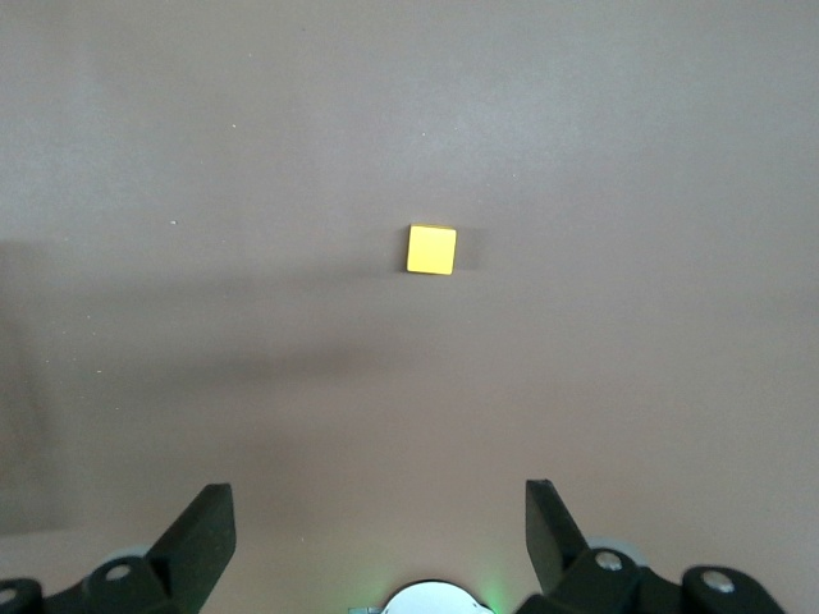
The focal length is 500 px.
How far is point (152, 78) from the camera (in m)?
0.54
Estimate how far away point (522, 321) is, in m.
0.61
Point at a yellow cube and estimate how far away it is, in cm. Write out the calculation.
Position in the image: (430, 255)
Edges: (429, 273), (433, 225)
Size in the image = sqrt((433 - 429)**2 + (273 - 225)**2) = 48 px
Real size ~ 5.3 cm
Distance = focal length * real size / size in the image = 500 * 5.3 / 48 = 55.2 cm
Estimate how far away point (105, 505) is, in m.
0.66
